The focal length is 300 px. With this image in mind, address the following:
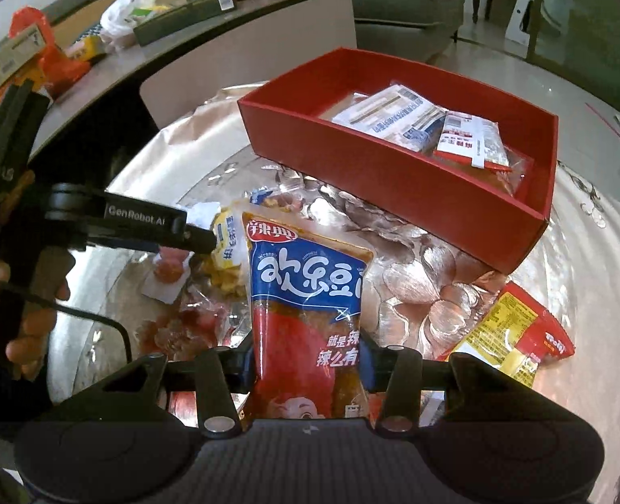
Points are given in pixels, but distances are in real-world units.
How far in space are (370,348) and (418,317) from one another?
108 millimetres

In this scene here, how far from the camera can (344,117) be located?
26.8 centimetres

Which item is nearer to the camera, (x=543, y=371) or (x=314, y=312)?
(x=314, y=312)

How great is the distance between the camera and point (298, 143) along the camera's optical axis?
0.257 meters

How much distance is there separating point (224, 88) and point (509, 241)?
17.70 inches

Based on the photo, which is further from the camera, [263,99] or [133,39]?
[133,39]

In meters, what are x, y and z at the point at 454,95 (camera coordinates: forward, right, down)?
(0.284, 0.166, -0.182)

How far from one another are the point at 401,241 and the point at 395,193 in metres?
0.038

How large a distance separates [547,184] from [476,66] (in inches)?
51.15

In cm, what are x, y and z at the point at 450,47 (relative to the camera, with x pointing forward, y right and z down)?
(116.0, 72.0, -106.3)

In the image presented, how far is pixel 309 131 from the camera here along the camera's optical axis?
9.27 inches

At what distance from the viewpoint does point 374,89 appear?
353mm

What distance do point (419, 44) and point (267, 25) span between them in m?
0.501

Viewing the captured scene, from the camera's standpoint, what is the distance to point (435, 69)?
0.911 ft

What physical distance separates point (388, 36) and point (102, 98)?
767mm

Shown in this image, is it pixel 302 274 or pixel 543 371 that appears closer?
pixel 302 274

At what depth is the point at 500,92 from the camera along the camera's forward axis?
0.795 feet

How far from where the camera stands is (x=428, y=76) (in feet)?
0.950

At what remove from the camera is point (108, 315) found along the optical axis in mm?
240

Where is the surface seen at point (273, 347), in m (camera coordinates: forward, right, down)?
(0.110, -0.014, 0.036)

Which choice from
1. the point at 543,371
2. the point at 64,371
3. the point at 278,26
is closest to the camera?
the point at 543,371

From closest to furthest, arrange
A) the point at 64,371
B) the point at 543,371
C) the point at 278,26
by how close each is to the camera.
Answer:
the point at 543,371 → the point at 64,371 → the point at 278,26

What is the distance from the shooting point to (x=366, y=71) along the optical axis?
34.0 cm
